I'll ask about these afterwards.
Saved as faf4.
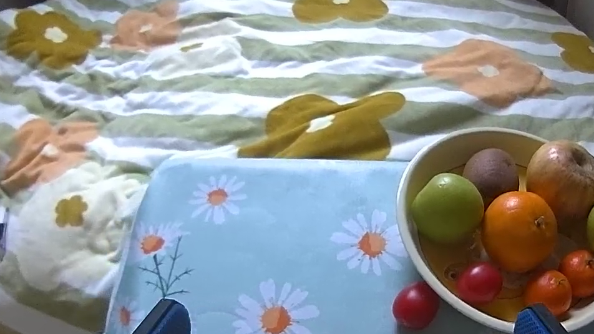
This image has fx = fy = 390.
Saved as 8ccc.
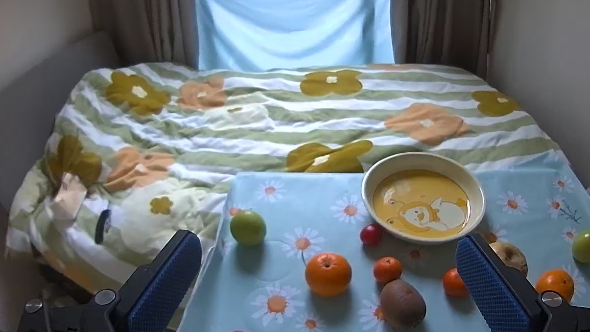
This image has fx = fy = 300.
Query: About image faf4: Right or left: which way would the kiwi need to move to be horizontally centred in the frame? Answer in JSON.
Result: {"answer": "left"}
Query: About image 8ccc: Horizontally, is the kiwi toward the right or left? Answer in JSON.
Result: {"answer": "right"}
